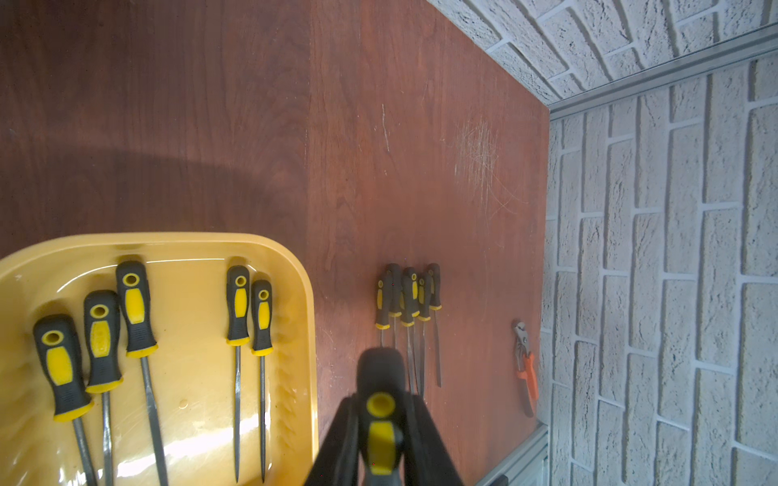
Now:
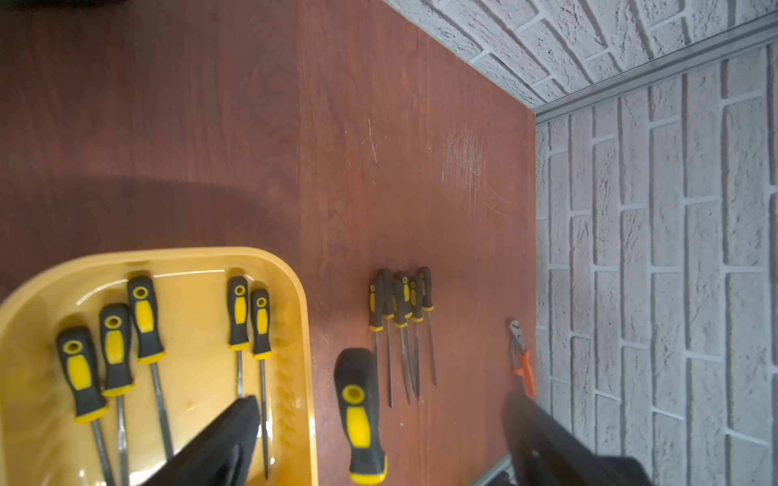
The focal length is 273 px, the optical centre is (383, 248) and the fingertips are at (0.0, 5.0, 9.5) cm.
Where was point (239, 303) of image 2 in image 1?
[239, 295]
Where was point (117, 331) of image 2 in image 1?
[104, 322]
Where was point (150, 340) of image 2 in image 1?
[141, 332]
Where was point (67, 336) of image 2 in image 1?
[47, 325]
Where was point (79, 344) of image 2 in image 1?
[60, 334]
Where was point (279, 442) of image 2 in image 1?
[277, 443]
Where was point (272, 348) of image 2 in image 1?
[273, 344]
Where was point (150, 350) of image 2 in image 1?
[141, 344]
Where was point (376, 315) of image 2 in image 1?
[382, 312]
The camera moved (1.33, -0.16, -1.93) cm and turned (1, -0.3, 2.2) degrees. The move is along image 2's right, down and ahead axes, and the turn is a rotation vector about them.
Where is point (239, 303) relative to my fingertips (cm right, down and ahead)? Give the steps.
Same point in image 1: (239, 295)
Lens distortion: small
With the camera's turn undone = (239, 295) rotated by (-1, 0.3, -2.2) degrees = (242, 305)
Parallax in x = 242 - 239 = 3 px, too small to triangulate
Depth ≈ 24.1 cm
Right of the camera ≈ -12.8 cm
Down from the camera ≈ 4.5 cm
From the fingertips = (right, down, depth) - fingertips = (-12.8, 4.5, 24.1) - (0.0, 5.0, 9.5) = (-12.8, -0.5, 14.6) cm
Between the fingers? no
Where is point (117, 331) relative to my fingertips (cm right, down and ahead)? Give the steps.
Same point in image 1: (104, 322)
Lens distortion: small
With the camera's turn undone = (104, 322) rotated by (-1, 0.3, -2.2) degrees = (109, 337)
Parallax in x = 109 - 117 = -8 px, too small to triangulate
Depth ≈ 19.3 cm
Right of the camera ≈ -18.9 cm
Down from the camera ≈ 5.5 cm
From the fingertips = (right, down, depth) - fingertips = (-18.9, 5.5, 19.3) - (0.0, 5.0, 9.5) = (-18.9, 0.5, 9.8) cm
Between the fingers? no
